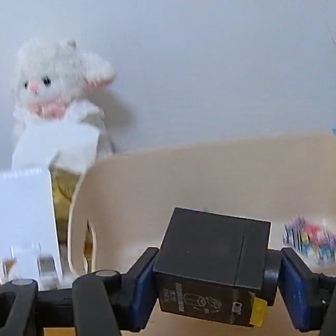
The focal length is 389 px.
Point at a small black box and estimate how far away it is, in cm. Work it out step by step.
Position in the image: (213, 266)
Edges: (155, 258), (278, 278)
Apparent size = sqrt((278 - 155)^2 + (278 - 258)^2) = 125 px
Actual size ≈ 4.4 cm
Distance = focal length * actual size / apparent size = 389 * 4.4 / 125 = 13.7 cm
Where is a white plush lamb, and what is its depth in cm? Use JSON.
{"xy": [55, 95], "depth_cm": 49.8}
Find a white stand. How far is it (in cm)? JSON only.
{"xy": [26, 220], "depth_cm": 33.8}
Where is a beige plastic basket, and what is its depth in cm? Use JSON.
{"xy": [330, 163], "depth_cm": 43.9}
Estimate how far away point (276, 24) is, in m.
0.636
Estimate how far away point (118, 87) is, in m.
0.624
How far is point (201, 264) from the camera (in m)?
0.131
